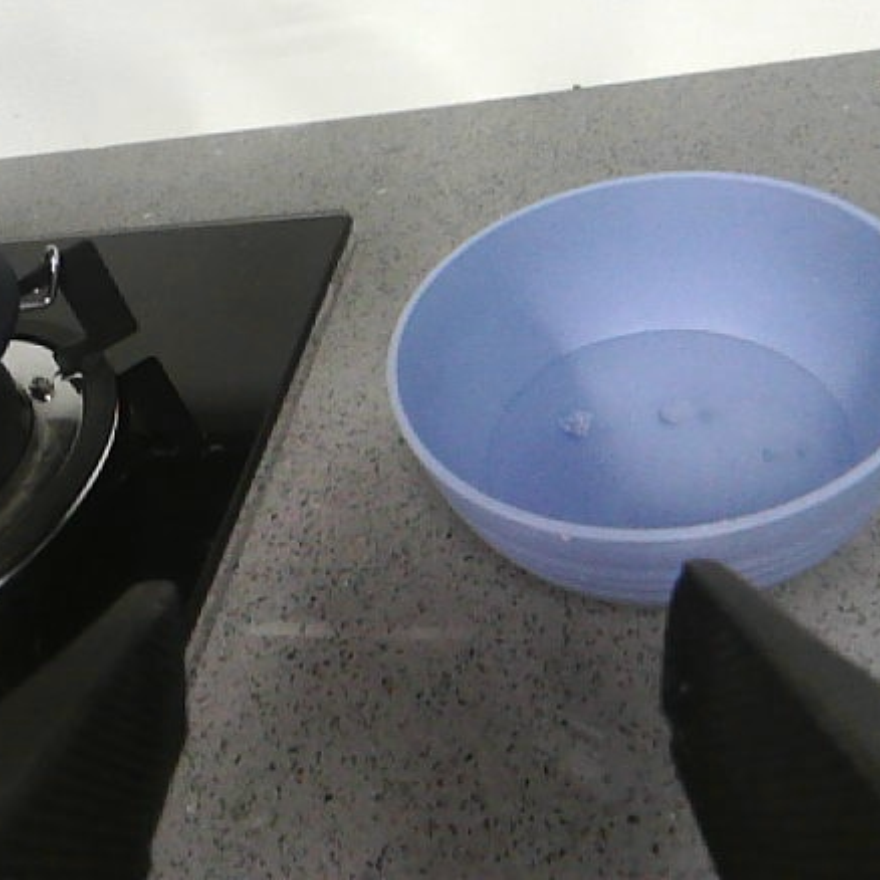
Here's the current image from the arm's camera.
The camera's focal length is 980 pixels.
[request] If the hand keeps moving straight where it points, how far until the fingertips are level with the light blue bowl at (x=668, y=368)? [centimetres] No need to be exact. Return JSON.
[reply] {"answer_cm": 21}
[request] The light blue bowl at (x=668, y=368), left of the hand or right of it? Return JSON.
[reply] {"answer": "right"}
